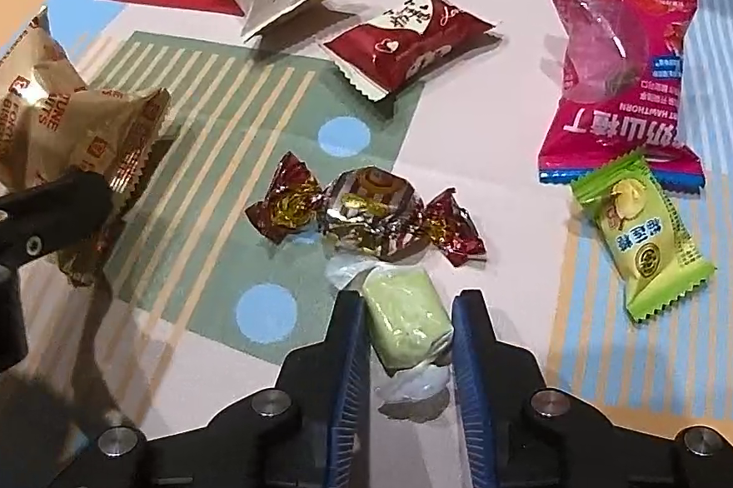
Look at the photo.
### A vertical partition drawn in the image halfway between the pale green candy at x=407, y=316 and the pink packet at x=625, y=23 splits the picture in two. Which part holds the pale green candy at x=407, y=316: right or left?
left

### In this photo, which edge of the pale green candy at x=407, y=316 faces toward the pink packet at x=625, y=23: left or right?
right

